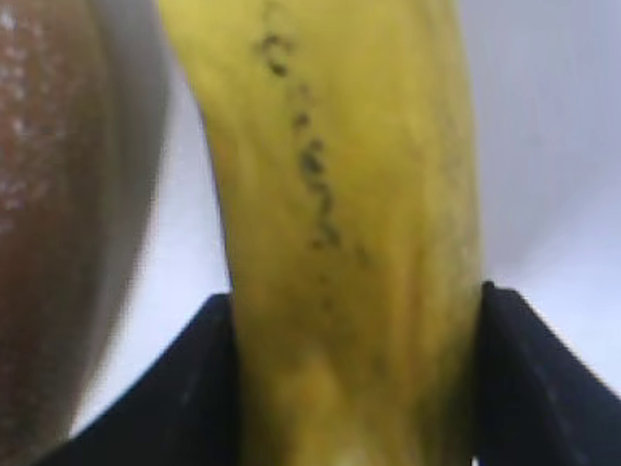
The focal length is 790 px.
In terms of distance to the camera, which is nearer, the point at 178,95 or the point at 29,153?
the point at 29,153

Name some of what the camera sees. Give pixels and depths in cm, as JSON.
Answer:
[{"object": "banana", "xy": [332, 145], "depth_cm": 9.0}]

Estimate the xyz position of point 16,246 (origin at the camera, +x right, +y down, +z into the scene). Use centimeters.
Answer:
(-3.7, 0.2, 10.3)

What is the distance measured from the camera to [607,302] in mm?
147

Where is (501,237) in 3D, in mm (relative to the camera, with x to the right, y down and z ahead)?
(36, 1, 145)

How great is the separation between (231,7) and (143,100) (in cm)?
5.7

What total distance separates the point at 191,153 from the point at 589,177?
0.07m

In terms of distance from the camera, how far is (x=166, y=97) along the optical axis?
0.14 m

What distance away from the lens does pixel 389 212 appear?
0.09m

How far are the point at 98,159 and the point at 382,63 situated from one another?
0.05 meters

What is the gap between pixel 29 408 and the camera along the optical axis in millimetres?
109

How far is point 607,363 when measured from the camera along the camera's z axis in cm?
15.2

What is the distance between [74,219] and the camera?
11.0cm

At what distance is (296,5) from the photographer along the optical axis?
0.09 m

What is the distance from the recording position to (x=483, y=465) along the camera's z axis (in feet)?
0.37

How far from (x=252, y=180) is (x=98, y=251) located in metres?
0.03
